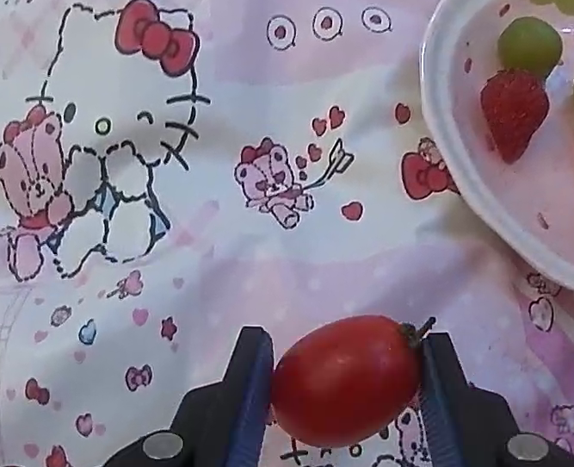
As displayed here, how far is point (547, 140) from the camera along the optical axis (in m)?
0.218

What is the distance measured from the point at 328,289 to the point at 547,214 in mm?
100

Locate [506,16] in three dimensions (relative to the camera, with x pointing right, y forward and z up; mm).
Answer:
(109, 235, 109)

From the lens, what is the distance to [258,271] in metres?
0.185

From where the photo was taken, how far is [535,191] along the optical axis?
20.8cm

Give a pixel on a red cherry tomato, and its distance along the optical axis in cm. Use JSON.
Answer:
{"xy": [346, 381], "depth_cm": 10.8}

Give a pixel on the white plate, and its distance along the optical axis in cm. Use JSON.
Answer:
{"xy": [446, 89], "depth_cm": 20.9}

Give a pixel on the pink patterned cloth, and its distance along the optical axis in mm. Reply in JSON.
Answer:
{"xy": [133, 140], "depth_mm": 216}

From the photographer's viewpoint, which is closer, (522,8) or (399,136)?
(399,136)

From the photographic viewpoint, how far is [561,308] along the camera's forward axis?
0.180 metres

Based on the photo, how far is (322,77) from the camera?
0.228 meters

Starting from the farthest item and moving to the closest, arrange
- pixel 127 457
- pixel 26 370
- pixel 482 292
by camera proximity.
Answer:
pixel 482 292 > pixel 26 370 > pixel 127 457

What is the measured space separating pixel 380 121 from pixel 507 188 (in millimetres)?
61

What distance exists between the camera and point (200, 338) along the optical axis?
0.574ft

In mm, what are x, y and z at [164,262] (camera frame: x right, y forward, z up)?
(-43, 185, -10)

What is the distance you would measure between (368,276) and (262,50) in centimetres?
11.4

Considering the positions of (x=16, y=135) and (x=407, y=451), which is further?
(x=16, y=135)

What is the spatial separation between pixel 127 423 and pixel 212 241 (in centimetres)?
7.2

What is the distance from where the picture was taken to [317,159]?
0.720 feet

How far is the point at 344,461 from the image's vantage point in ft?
0.543
